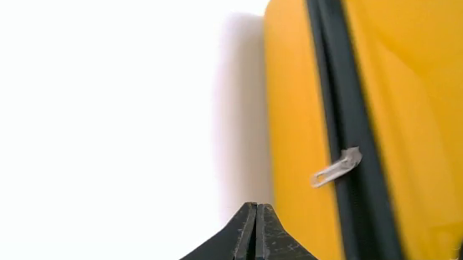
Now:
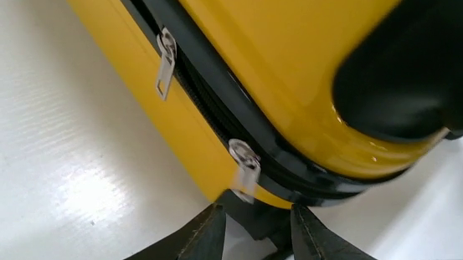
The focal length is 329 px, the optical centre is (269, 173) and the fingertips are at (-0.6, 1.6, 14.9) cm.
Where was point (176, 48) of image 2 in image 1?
[358, 163]
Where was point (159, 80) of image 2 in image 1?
[321, 174]
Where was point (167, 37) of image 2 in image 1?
[354, 153]
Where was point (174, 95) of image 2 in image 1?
[328, 188]
